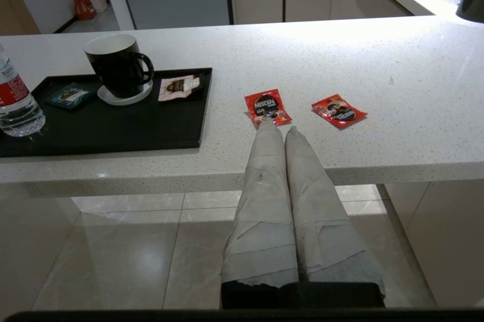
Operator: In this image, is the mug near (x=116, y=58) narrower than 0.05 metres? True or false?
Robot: false
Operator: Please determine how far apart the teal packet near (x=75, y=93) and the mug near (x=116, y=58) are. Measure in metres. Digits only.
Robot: 0.15
